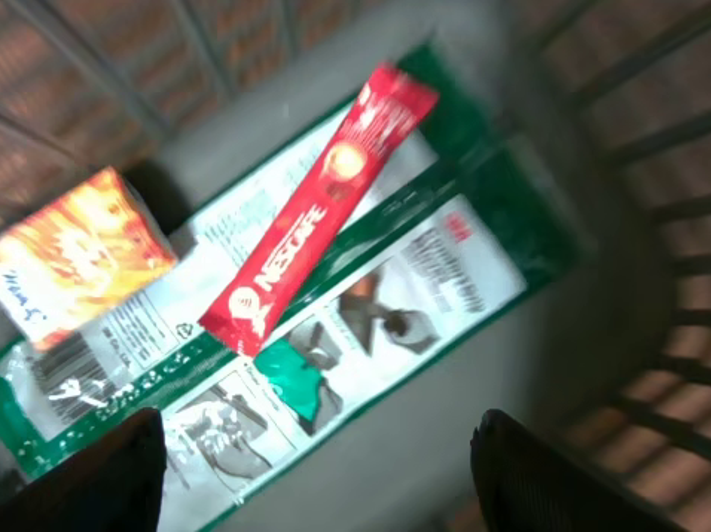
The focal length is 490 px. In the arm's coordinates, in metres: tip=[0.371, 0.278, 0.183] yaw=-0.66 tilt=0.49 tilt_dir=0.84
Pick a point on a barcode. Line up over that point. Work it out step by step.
Barcode: at (76, 384)
Where the gripper would land: (301, 342)
Offset right in the image ≈ -0.111 m
Offset up in the image ≈ -0.022 m
Image right, in the arm's axes = (cos(yaw), sin(yaw)) = (cos(-0.66), sin(-0.66)) = (0.790, -0.613)
Image up, in the arm's axes = (-sin(yaw), cos(yaw)) = (0.613, 0.790)
Move = offset right * image right + offset up * image up = -0.111 * (0.790, -0.613) + (-0.022) * (0.613, 0.790) = (-0.101, 0.051) m
New position = tip + move = (0.371, 0.278) + (-0.101, 0.051) = (0.270, 0.329) m
Distance to move = sqrt((-0.101)^2 + 0.051^2) = 0.113 m
Lined up before moving (within 0.02 m)? 0.113 >= 0.02, so no
